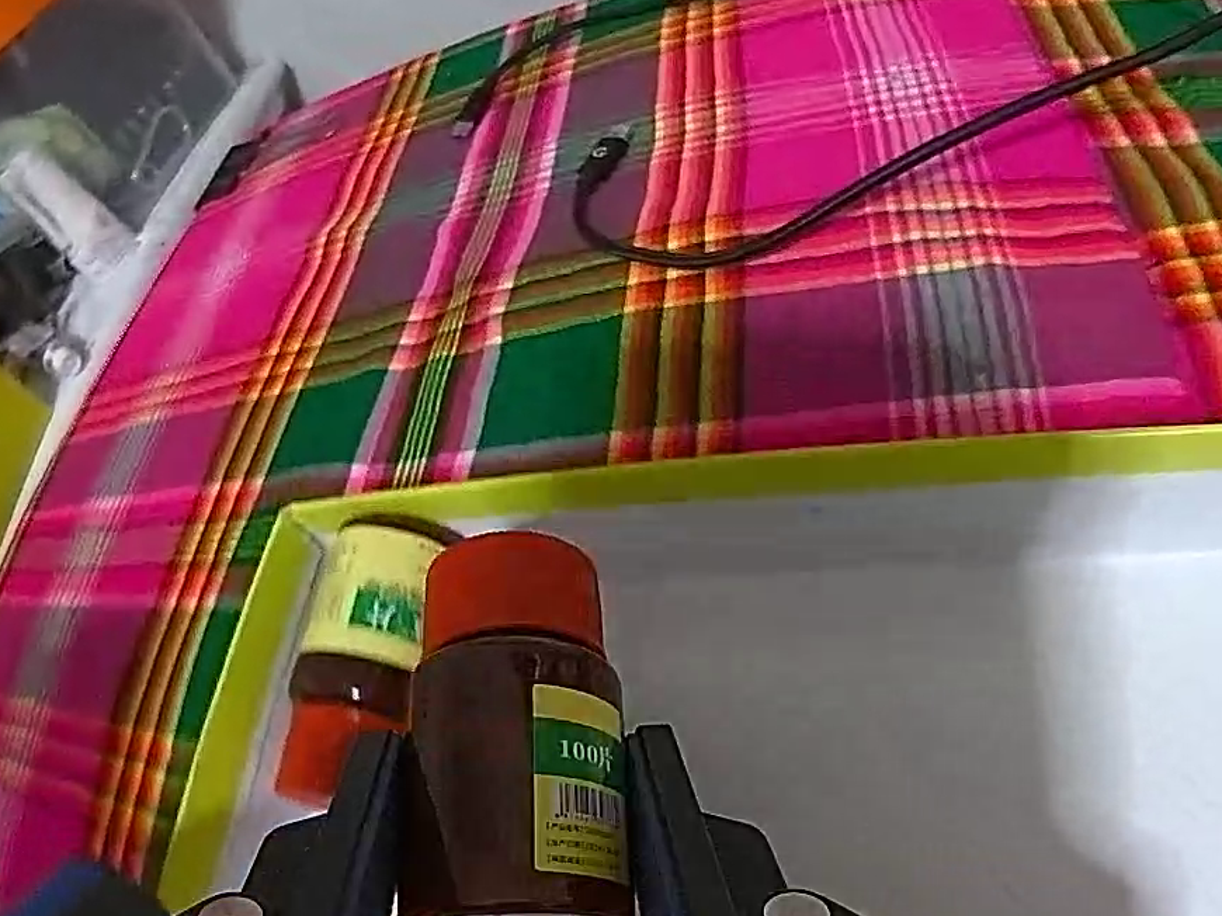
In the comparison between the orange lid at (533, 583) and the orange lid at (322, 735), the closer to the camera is the orange lid at (533, 583).
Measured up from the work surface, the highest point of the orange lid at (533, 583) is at 5.2 centimetres.
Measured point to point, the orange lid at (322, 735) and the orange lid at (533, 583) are 5.6 centimetres apart.
